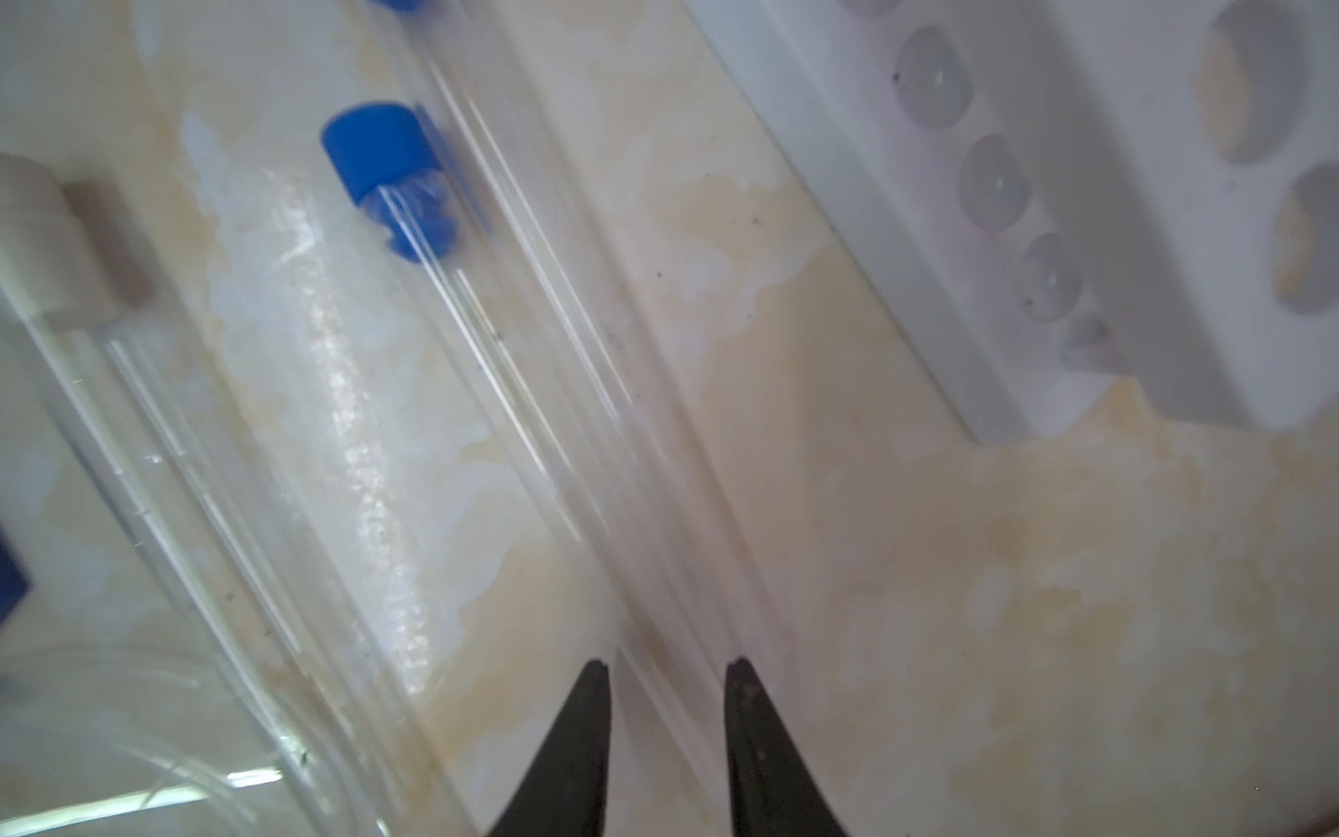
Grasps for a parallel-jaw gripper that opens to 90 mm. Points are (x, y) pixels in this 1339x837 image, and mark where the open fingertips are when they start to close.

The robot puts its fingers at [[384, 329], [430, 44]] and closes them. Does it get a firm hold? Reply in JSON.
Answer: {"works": true}

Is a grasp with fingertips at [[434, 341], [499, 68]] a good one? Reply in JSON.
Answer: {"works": false, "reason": "slips"}

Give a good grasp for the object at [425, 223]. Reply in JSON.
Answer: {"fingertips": [[321, 239], [487, 130]]}

